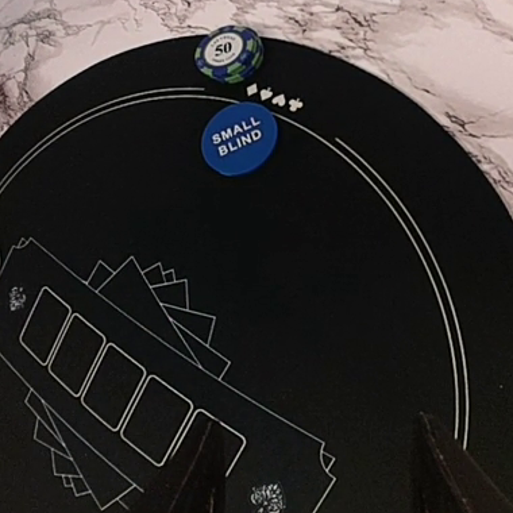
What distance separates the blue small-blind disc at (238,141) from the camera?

Approximately 27.5 cm

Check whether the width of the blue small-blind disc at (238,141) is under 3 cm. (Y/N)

N

